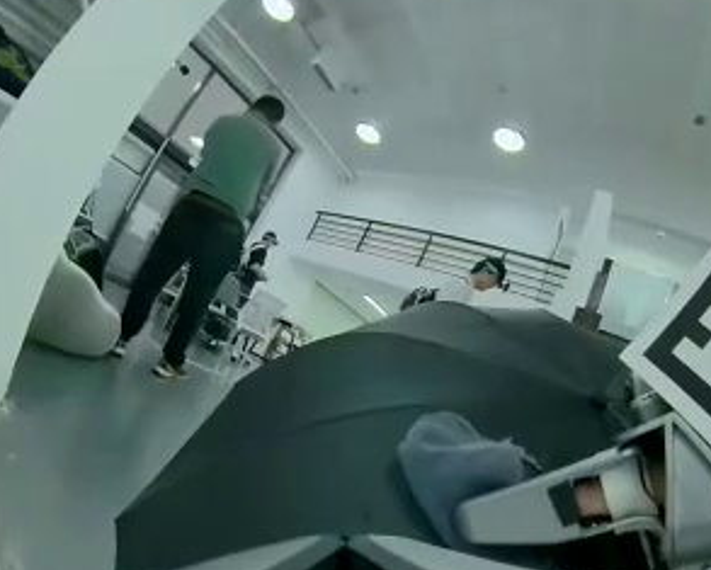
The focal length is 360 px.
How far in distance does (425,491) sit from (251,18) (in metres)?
7.155

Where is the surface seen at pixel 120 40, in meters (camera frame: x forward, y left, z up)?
(0.727, 0.541, 0.610)

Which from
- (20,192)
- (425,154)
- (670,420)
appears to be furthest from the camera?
(425,154)

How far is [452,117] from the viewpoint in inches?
242.25

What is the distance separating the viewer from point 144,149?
5.562 metres

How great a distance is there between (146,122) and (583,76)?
655.4cm

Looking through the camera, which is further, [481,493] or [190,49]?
[190,49]

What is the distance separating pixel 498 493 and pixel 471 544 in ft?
0.118

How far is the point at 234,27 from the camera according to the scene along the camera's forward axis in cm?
549.4

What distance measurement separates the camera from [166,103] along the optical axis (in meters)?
5.674

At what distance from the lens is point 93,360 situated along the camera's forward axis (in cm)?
138.7

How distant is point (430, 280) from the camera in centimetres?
645.8

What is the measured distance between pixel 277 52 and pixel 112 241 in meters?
4.278

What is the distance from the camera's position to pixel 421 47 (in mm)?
5337

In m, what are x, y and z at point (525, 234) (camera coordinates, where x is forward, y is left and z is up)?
(6.209, -2.951, 0.951)

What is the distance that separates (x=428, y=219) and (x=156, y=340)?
5563mm

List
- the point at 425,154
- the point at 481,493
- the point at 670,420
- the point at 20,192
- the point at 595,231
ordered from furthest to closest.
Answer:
1. the point at 425,154
2. the point at 595,231
3. the point at 20,192
4. the point at 481,493
5. the point at 670,420

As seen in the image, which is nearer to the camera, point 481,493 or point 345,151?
point 481,493

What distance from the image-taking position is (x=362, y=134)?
278.97 inches

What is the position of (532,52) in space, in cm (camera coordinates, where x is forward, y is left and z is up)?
(458.9, -242.3, 329.8)

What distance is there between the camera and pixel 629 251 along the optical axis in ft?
19.638

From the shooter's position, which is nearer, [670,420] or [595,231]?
[670,420]

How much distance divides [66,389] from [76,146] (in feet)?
2.494
